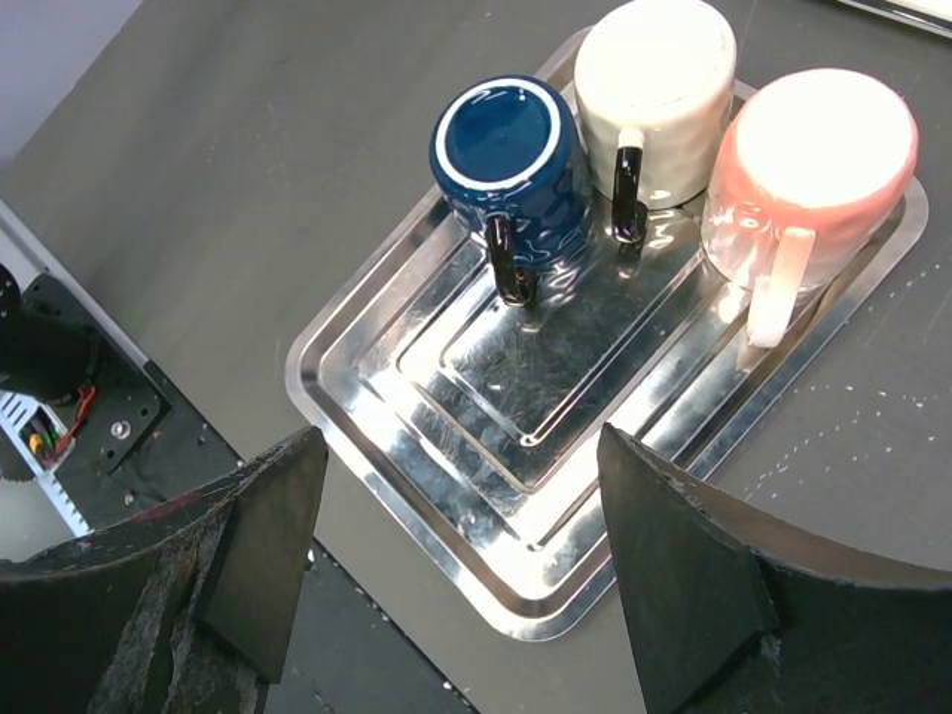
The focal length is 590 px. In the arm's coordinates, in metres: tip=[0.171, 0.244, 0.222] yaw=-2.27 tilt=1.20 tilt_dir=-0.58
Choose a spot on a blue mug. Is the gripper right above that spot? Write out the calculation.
Blue mug: pixel (507, 159)
Spot straight below the gripper: (565, 504)
Gap right in the picture ≈ -0.012 m
Gap up in the picture ≈ 0.174 m
Picture right, in the arm's axes = (cos(yaw), sin(yaw)) = (cos(-2.27), sin(-2.27)) = (-0.644, -0.765)
Picture up, in the arm's axes = (-sin(yaw), cos(yaw)) = (0.765, -0.644)
Move = gap right × picture right + gap up × picture up = -0.012 × (-0.644, -0.765) + 0.174 × (0.765, -0.644) = (0.141, -0.103) m
Goal = tip + move = (0.171, 0.244) + (0.141, -0.103) = (0.312, 0.141) m
Distance to move = √(0.141² + (-0.103)²) = 0.175 m
Lined up (within 0.02 m)? 0.175 ≥ 0.02, so no
